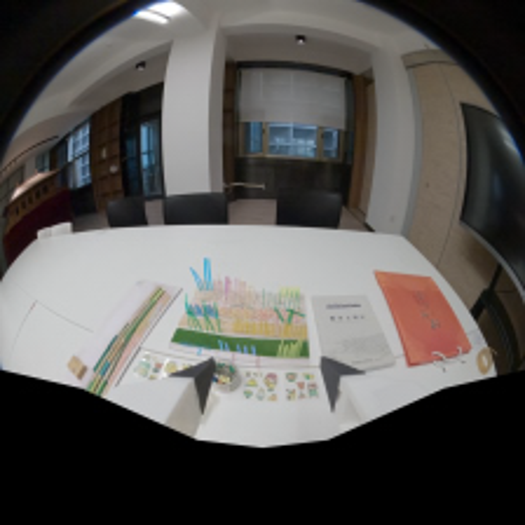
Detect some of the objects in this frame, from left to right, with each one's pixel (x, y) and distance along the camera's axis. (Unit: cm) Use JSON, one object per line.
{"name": "black chair", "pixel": [127, 212], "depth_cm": 149.5}
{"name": "sticker sheet", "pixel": [148, 364], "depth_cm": 35.1}
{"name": "black chair", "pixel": [186, 209], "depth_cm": 132.6}
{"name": "clear round container", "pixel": [228, 369], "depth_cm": 34.7}
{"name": "sticker sheet", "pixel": [258, 385], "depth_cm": 33.8}
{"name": "black chair", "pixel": [322, 209], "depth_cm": 138.6}

